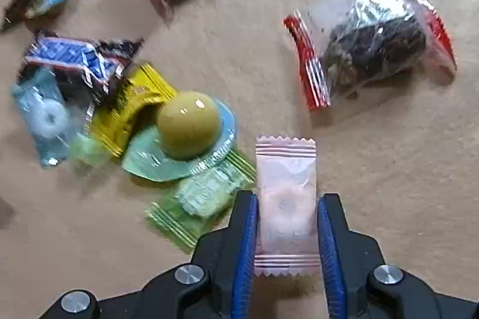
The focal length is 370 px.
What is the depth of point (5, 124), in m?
0.162
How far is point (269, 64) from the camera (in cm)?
18.0
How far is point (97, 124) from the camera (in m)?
0.154
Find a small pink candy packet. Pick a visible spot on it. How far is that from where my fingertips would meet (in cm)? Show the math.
Where the fingertips would meet: at (285, 213), depth ≈ 12.9 cm
Small pink candy packet: at (286, 206), depth ≈ 12.5 cm
Forward = object depth − fingertip depth = 12.5 − 12.9 = -0.4 cm
Right of the fingertips ≈ 0.0 cm
Down from the fingertips ≈ -0.4 cm
Total distance = √(forward² + right² + down²) = √((-0.4)² + 0.0² + (-0.4)²) = 0.6 cm
